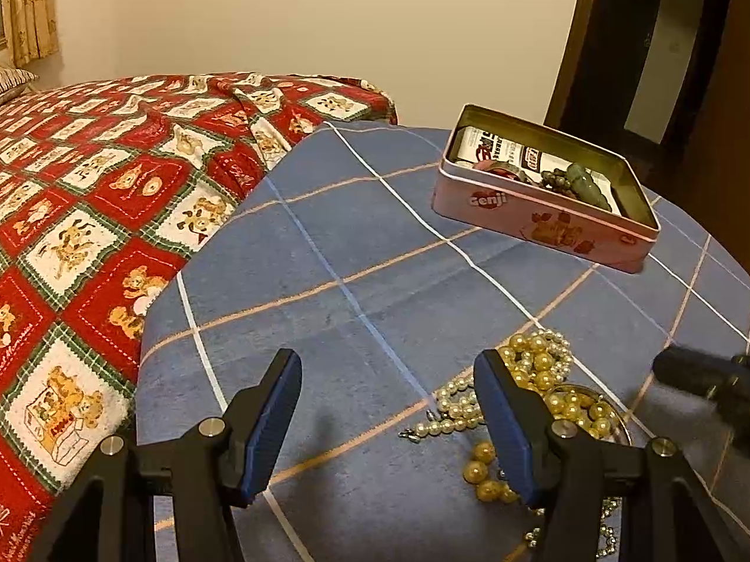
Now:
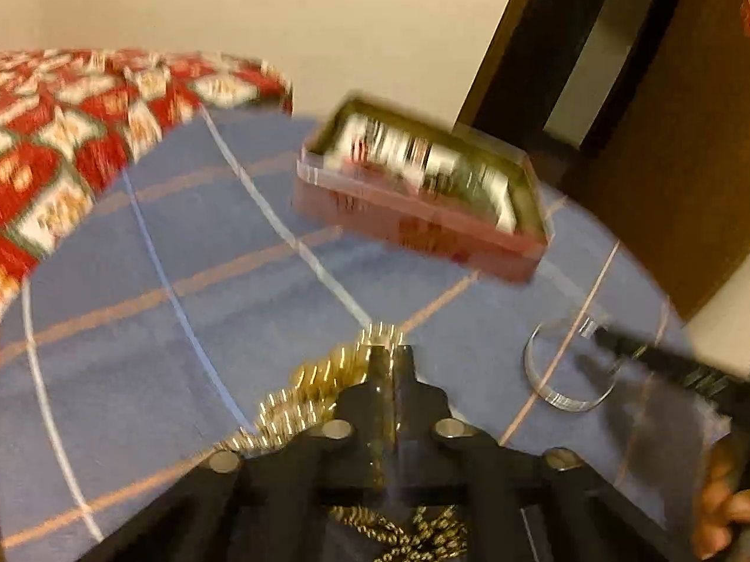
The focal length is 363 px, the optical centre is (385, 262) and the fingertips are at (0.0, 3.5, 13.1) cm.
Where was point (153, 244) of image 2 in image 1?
[312, 239]
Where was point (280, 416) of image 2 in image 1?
[462, 398]
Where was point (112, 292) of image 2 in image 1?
[279, 282]
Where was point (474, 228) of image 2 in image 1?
[596, 221]
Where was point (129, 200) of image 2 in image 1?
[279, 202]
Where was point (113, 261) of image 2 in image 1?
[274, 255]
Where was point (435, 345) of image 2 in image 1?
[574, 324]
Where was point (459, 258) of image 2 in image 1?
[582, 249]
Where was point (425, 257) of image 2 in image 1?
[554, 249]
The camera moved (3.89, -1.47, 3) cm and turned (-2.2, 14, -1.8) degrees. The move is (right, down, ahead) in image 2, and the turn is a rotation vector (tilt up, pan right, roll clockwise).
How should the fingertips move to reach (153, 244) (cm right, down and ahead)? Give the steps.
In image 1: (312, 239)
Lens distortion: too large to triangulate
Depth by eye ≈ 19.2 cm
Right of the camera ≈ -14.5 cm
Down from the camera ≈ -1.1 cm
Offset = (right, down, depth) - fingertips = (-14.5, -1.1, 19.2) - (0.0, 3.5, 13.1) = (-14.5, -4.6, 6.1) cm
Between the fingers? no
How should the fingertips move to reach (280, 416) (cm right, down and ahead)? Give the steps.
In image 1: (462, 398)
Lens distortion: too large to triangulate
Depth by eye ≈ 14.9 cm
Right of the camera ≈ -4.8 cm
Down from the camera ≈ 7.0 cm
Offset = (right, down, depth) - fingertips = (-4.8, 7.0, 14.9) - (0.0, 3.5, 13.1) = (-4.8, 3.5, 1.8) cm
Between the fingers? no
